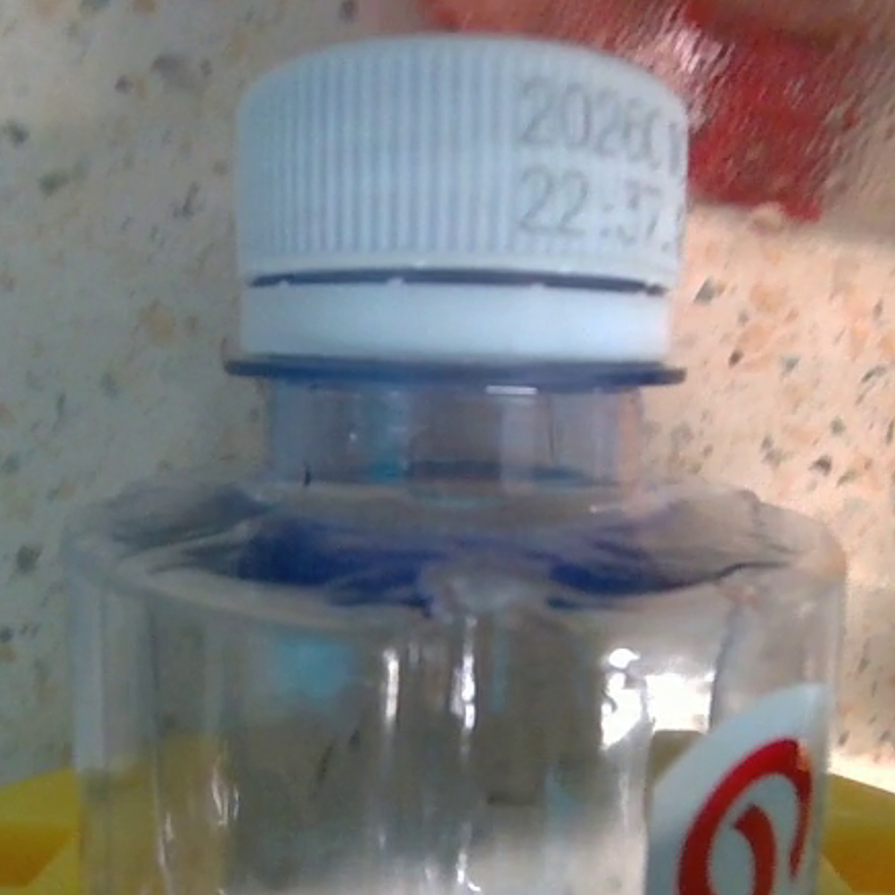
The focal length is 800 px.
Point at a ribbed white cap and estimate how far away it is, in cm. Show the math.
Position in the image: (456, 177)
Opposite edges: (452, 377), (466, 38)
Apparent span = sqrt((466 - 452)^2 + (377 - 38)^2) = 339 px
Actual span: about 2.0 cm
Distance from the camera = focal length * actual span / apparent span = 800 * 2.0 / 339 = 4.7 cm
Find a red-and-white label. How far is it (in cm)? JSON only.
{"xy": [733, 854], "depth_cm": 4.8}
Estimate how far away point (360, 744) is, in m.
0.044
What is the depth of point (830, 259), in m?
0.094
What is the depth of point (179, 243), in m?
0.083
